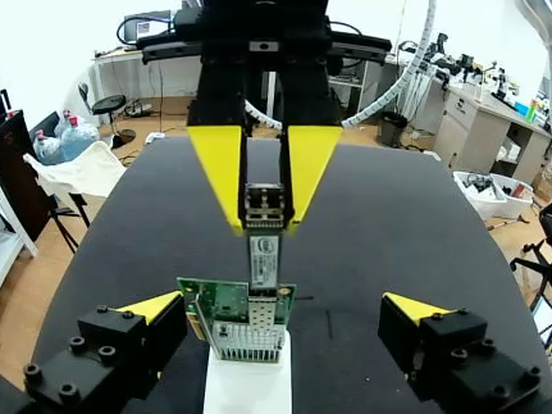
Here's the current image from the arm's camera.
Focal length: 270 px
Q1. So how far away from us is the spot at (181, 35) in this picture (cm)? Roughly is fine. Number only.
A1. 11

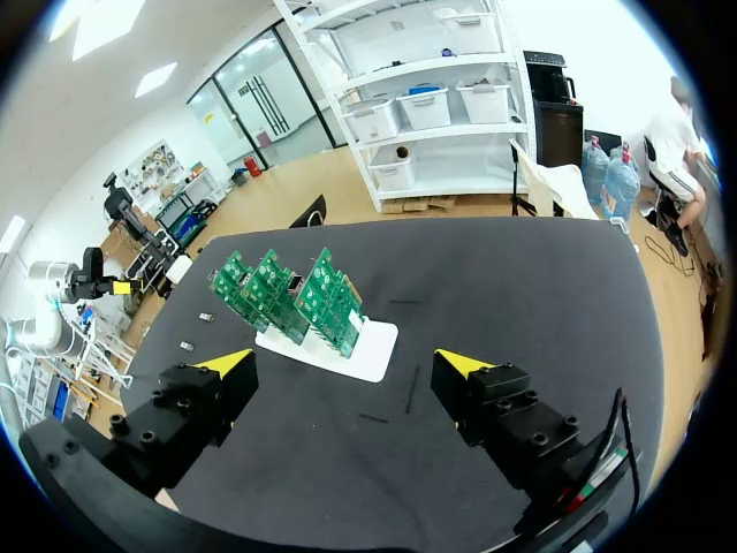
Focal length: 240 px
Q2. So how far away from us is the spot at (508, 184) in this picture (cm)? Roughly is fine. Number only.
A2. 125

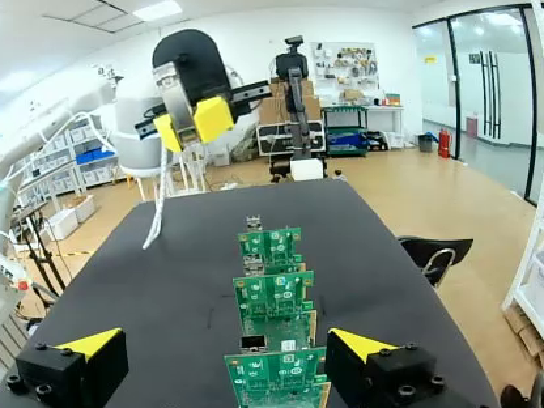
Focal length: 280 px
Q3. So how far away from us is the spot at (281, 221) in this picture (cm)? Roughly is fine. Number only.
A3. 63

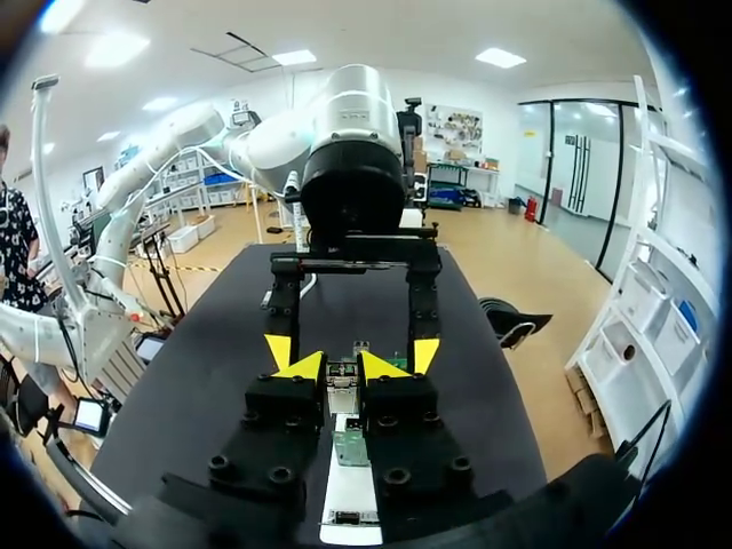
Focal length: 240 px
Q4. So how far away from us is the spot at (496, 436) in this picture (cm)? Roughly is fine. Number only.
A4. 23

